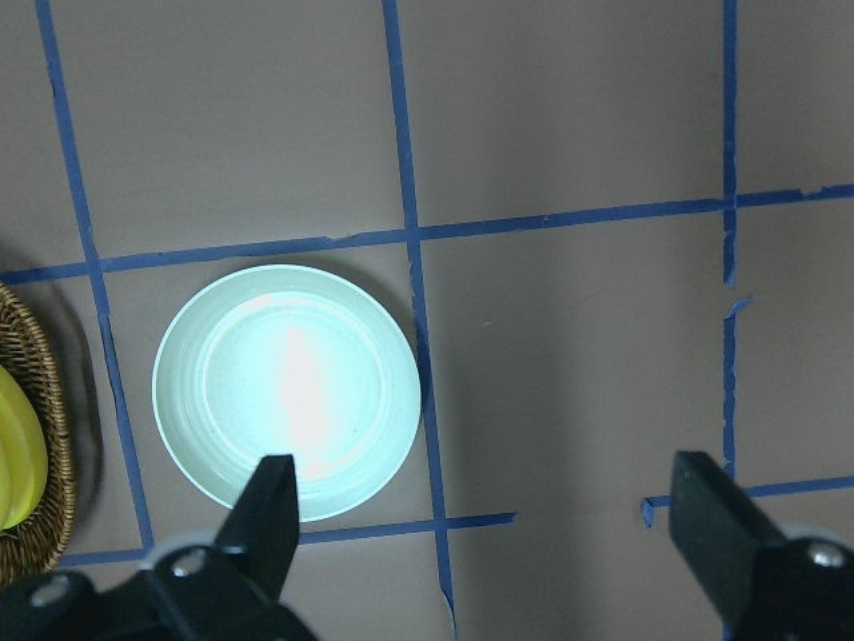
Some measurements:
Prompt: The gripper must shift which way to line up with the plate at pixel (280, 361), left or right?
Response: Left

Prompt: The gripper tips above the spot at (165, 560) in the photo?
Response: Yes

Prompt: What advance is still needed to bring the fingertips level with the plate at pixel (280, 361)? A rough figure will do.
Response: 305 mm

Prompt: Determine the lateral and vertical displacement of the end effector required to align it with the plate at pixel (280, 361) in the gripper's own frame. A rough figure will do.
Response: 137 mm to the left, 58 mm down

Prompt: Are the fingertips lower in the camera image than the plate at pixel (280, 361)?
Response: Yes

